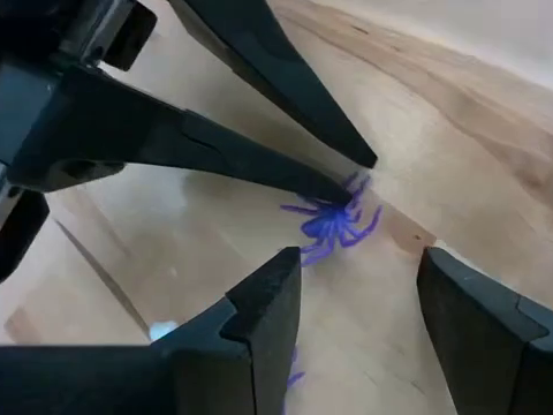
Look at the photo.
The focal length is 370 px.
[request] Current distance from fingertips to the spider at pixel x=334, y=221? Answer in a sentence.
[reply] I estimate 1.9 cm.
